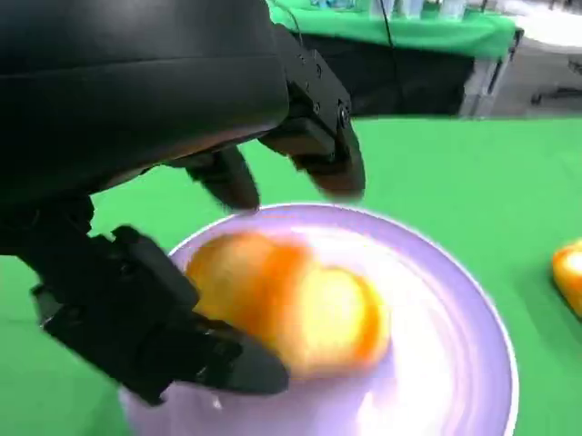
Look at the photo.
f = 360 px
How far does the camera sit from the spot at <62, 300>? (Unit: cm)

The spot at <62, 300> sits about 7.9 cm away.

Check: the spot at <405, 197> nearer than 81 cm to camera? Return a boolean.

True

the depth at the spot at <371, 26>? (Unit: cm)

The spot at <371, 26> sits about 70.2 cm away.

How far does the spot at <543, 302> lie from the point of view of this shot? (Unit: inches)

Somewhere near 9.2 in.

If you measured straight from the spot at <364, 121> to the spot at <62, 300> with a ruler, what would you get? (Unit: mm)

Just about 452 mm.

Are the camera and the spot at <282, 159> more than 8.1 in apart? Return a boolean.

True

